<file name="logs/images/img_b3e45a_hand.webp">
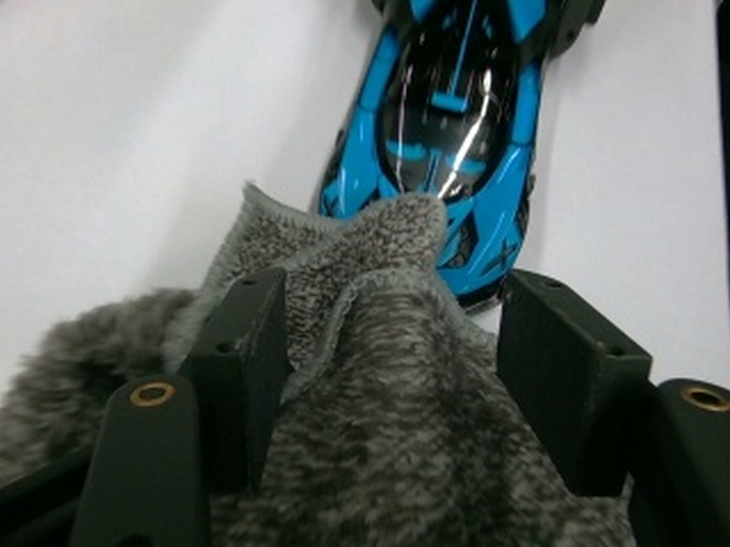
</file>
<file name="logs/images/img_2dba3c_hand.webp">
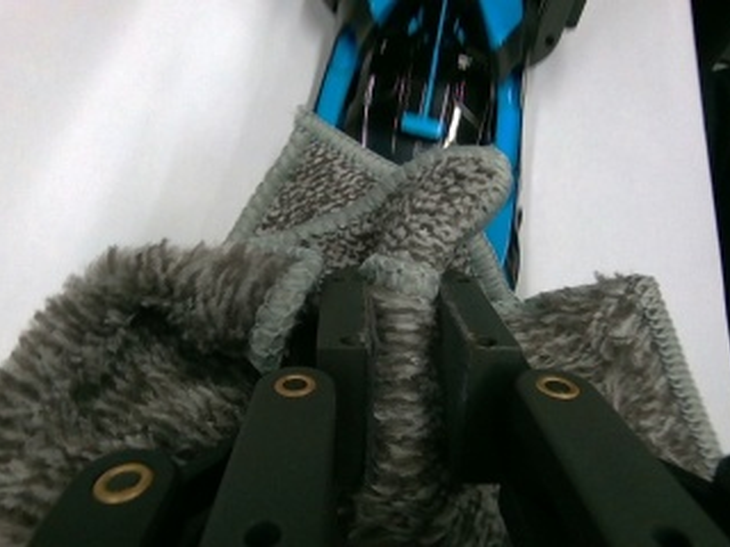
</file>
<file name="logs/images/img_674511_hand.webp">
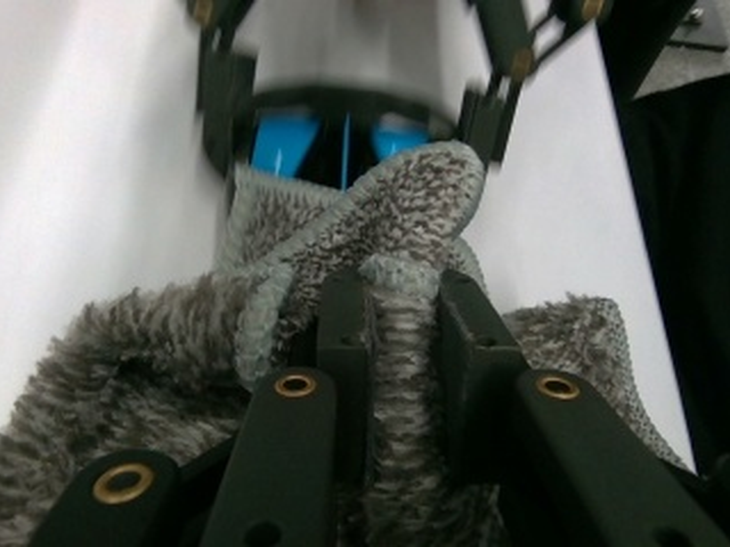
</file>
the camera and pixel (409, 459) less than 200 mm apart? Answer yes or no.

Yes

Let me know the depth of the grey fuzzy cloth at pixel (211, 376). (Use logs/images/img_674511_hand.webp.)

94 mm

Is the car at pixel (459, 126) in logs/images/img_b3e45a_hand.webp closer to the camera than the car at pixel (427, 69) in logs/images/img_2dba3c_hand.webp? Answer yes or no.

No

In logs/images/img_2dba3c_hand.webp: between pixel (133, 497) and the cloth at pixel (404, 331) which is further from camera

The cloth at pixel (404, 331)

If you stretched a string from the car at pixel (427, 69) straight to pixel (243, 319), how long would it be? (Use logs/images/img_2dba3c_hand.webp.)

98 mm

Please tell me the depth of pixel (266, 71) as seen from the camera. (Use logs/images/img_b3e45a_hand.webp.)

205 mm

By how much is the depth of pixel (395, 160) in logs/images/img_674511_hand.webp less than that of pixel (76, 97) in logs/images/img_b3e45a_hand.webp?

95 mm

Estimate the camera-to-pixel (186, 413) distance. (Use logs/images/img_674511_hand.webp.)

95 mm

